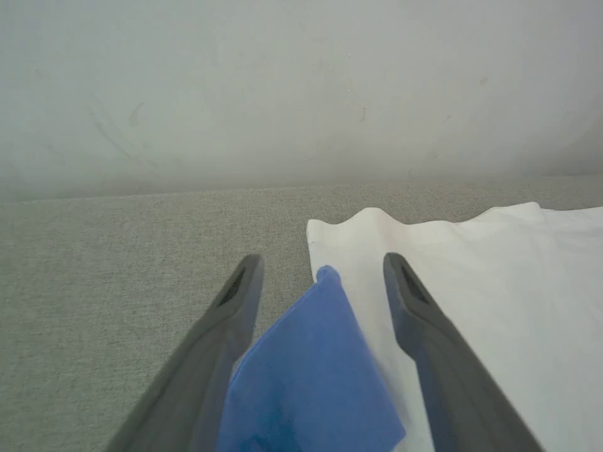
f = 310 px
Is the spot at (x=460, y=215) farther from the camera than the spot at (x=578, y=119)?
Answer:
No
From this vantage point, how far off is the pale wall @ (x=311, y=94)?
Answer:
Somewhere near 0.308 m.
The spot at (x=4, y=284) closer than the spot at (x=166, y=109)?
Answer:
Yes
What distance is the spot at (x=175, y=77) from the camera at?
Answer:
It's about 0.286 m away.
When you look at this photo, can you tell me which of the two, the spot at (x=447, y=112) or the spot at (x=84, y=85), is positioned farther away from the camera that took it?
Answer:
It's the spot at (x=447, y=112).
